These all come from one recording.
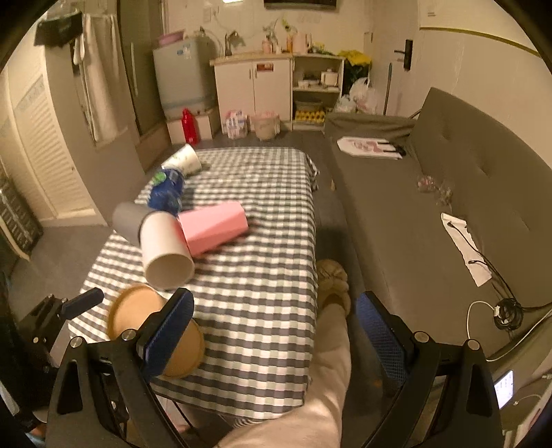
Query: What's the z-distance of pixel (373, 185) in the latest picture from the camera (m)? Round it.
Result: Measured from the camera, pixel (373, 185) in the latest picture is 0.8 m away.
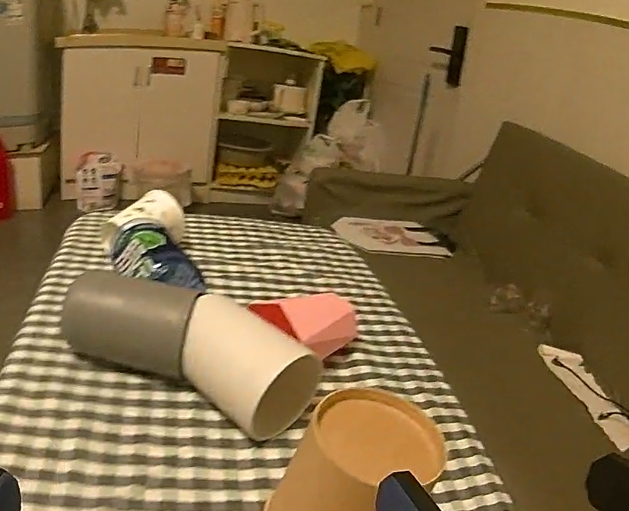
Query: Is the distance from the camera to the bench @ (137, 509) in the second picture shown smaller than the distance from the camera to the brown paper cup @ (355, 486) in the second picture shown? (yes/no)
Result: no
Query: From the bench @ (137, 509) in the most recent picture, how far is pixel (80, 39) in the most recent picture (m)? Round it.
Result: The direct distance between the bench @ (137, 509) in the most recent picture and pixel (80, 39) in the most recent picture works out to 2.1 m.
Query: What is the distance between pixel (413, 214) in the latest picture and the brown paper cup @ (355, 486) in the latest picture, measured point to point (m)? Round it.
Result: The 3D distance between pixel (413, 214) in the latest picture and the brown paper cup @ (355, 486) in the latest picture comes to 1.4 m.
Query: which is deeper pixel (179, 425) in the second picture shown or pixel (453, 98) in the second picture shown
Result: Of pixel (179, 425) in the second picture shown and pixel (453, 98) in the second picture shown, the one sitting further away is pixel (453, 98) in the second picture shown.
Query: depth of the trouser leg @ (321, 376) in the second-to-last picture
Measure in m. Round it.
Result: The z-distance from the camera to the trouser leg @ (321, 376) in the second-to-last picture is 0.3 m.
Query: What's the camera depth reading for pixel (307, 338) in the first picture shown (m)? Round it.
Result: The distance from the camera to pixel (307, 338) in the first picture shown is 0.2 m.
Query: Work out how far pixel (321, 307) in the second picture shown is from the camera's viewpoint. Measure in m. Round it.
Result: Pixel (321, 307) in the second picture shown appears at a camera distance of 0.4 m.
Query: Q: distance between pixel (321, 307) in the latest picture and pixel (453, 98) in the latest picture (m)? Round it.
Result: Measured point to point, pixel (321, 307) in the latest picture and pixel (453, 98) in the latest picture are 1.6 m apart.
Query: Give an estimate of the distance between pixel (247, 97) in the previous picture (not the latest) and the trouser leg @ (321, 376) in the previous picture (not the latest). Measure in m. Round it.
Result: As the crow flies, pixel (247, 97) in the previous picture (not the latest) to the trouser leg @ (321, 376) in the previous picture (not the latest) is 2.1 m.
